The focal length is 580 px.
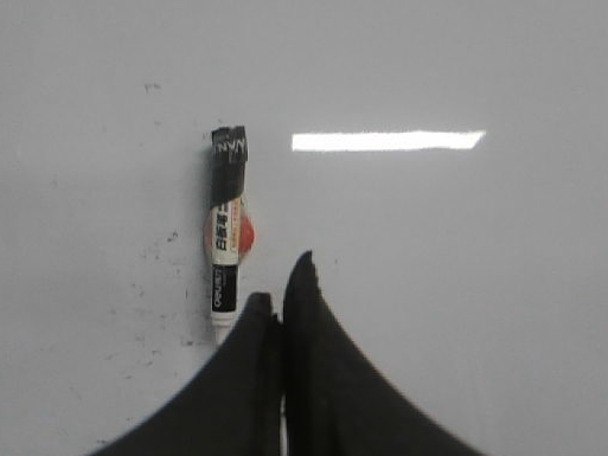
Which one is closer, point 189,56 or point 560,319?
point 189,56

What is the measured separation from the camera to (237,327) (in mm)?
109

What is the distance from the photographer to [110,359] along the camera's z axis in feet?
1.179

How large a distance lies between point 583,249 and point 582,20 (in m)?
0.141

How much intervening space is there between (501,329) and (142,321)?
0.741ft

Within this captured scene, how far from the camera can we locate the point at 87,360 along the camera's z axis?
35.8 cm

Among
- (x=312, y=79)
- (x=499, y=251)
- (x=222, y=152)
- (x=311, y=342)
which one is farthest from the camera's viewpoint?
(x=499, y=251)

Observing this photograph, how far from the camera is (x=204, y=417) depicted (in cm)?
7.4

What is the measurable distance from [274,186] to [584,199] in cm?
19.5

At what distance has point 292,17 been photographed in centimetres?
34.2

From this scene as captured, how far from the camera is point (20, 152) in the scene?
1.109ft

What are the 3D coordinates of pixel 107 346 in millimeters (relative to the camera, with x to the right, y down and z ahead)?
(-121, 72, 358)

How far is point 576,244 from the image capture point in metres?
0.376

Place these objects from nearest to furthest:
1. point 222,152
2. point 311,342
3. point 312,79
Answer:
point 311,342 < point 222,152 < point 312,79

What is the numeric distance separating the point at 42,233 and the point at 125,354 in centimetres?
8.9

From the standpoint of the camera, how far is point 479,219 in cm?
36.8

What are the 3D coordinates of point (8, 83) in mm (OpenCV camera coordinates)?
(-171, -84, 332)

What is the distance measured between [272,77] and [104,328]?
0.602 ft

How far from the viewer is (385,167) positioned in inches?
14.14

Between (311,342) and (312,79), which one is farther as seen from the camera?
(312,79)

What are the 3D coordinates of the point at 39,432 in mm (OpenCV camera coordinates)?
(-162, 125, 361)

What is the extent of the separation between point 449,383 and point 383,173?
0.141m

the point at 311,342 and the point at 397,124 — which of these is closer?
the point at 311,342
